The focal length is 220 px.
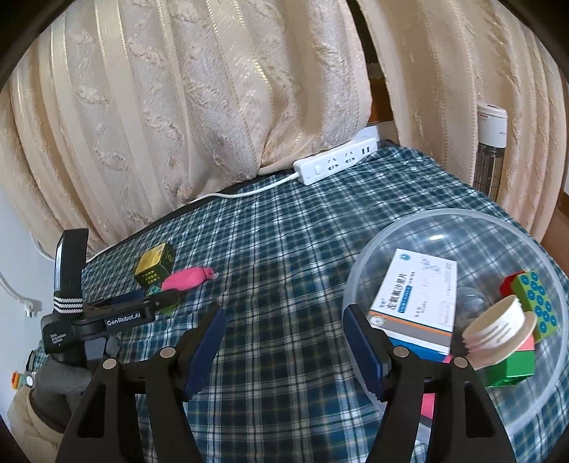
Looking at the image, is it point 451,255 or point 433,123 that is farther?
point 433,123

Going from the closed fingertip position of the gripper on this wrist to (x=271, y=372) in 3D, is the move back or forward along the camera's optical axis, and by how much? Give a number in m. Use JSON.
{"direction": "forward", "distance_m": 0.037}

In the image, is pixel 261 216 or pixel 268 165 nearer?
pixel 261 216

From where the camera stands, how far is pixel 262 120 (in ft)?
1.245

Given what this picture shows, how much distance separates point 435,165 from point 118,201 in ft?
2.490

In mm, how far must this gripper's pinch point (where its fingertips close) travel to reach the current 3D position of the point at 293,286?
100

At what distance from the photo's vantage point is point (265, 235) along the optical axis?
316mm

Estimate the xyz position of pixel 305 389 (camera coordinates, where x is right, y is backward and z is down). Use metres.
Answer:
(0.015, -0.148, 0.109)

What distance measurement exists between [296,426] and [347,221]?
243mm

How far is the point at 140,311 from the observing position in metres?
0.165

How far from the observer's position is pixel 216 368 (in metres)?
0.182

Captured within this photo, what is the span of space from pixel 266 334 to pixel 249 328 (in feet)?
0.069

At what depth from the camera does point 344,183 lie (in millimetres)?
361

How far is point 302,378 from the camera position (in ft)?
0.511

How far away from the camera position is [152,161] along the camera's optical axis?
16.64 inches

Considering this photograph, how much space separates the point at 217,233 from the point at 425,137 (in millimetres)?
532

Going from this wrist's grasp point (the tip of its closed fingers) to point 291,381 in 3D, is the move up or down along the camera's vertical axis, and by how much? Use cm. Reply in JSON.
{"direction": "down", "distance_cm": 7.0}

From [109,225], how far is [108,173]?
0.190 meters

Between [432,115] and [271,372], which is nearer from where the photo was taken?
[271,372]

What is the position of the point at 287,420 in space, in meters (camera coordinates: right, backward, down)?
(0.001, -0.131, 0.130)

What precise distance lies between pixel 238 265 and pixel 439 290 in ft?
0.767

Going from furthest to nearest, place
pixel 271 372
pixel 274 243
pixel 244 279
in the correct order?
pixel 274 243 → pixel 244 279 → pixel 271 372

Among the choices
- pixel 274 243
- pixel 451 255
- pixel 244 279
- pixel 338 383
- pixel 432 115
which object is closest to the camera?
pixel 338 383

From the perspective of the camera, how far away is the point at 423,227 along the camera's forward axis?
0.671ft

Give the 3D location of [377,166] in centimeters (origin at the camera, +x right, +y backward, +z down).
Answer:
(17.6, -37.6, -16.1)

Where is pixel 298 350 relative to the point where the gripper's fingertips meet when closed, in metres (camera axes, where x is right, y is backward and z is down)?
(0.009, -0.047, 0.050)

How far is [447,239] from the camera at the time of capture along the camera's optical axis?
20.2cm
